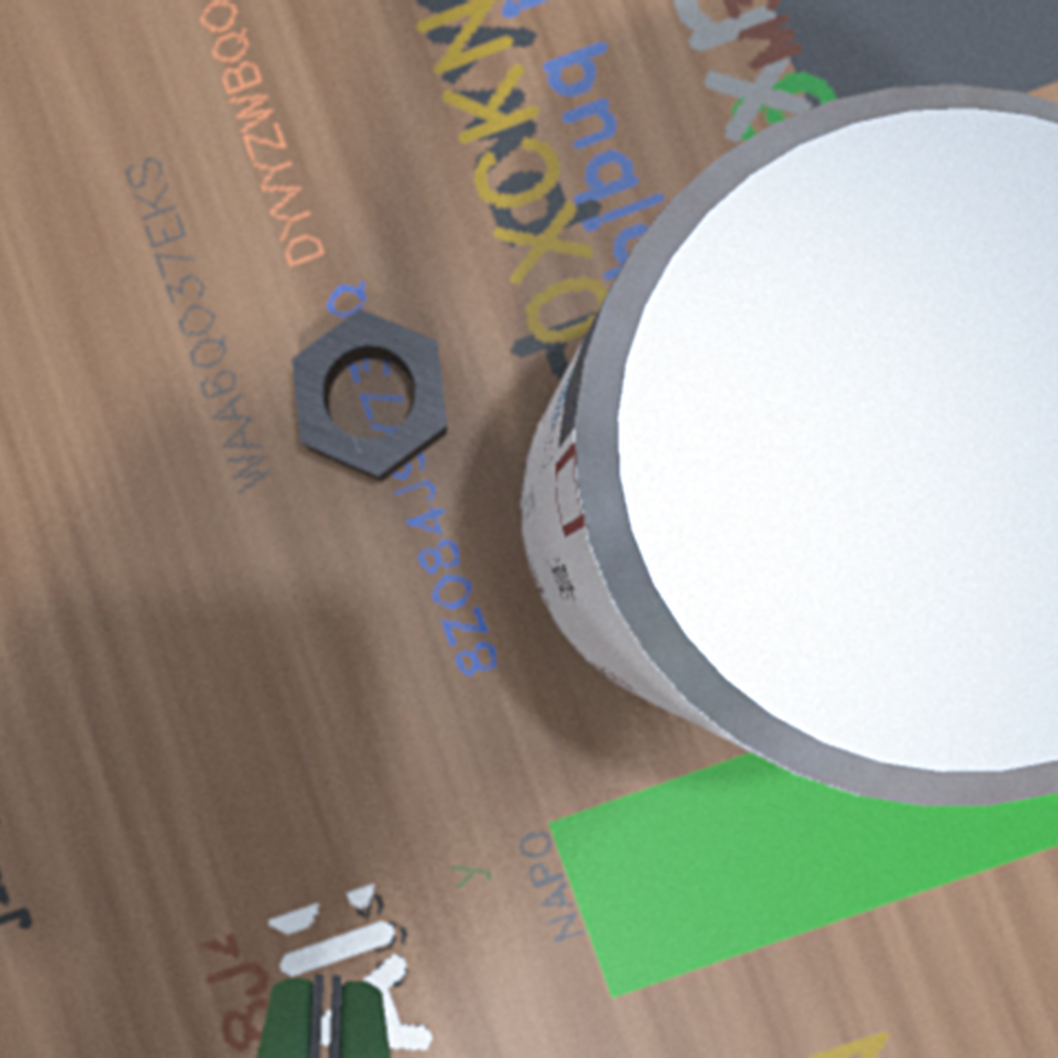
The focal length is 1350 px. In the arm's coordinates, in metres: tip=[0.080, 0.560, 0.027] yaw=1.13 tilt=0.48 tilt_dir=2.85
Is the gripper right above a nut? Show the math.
Nut: at (347, 353)
Spot straight below the gripper: (376, 835)
Offset right in the image ≈ -0.009 m
Offset up in the image ≈ 0.085 m
Image right, in the arm's axes = (cos(yaw), sin(yaw)) = (cos(1.13), sin(1.13)) = (0.427, 0.904)
Image up, in the arm's axes = (-sin(yaw), cos(yaw)) = (-0.904, 0.427)
Move = offset right * image right + offset up * image up = -0.009 * (0.427, 0.904) + 0.085 * (-0.904, 0.427) = (-0.081, 0.028) m
Target = tip + move = (0.080, 0.560) + (-0.081, 0.028) = (-0.001, 0.588) m
Distance to move = sqrt((-0.081)^2 + 0.028^2) = 0.086 m
Lined up (within 0.02 m)? 0.086 >= 0.02, so no
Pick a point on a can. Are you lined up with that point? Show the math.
Can: at (832, 450)
Spot straight below the gripper: (376, 835)
Offset right in the image ≈ 0.048 m
Offset up in the image ≈ 0.060 m
Image right, in the arm's axes = (cos(yaw), sin(yaw)) = (cos(1.13), sin(1.13)) = (0.427, 0.904)
Image up, in the arm's axes = (-sin(yaw), cos(yaw)) = (-0.904, 0.427)
Move = offset right * image right + offset up * image up = 0.048 * (0.427, 0.904) + 0.060 * (-0.904, 0.427) = (-0.034, 0.069) m
Target = tip + move = (0.080, 0.560) + (-0.034, 0.069) = (0.046, 0.629) m
Distance to move = sqrt((-0.034)^2 + 0.069^2) = 0.077 m
Lined up (within 0.02 m)? 0.077 >= 0.02, so no
